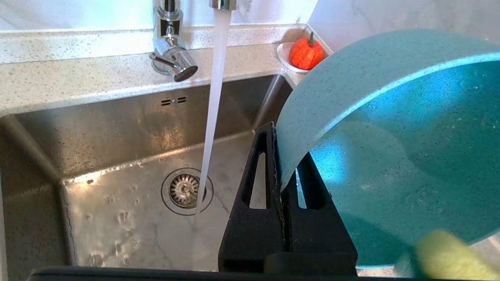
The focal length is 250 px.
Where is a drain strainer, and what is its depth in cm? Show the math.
Position in the image: (181, 182)
Edge pixels: (161, 191), (213, 191)
Size in pixels = 213 - 161 = 52 px
True size ~ 11.9 cm
Depth = focal length * true size / size in pixels = 250 * 11.9 / 52 = 57.2 cm
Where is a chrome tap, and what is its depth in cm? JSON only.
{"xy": [172, 63], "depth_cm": 41.3}
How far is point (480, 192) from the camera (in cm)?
13.5
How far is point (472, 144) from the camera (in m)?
0.135
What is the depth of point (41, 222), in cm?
38.9
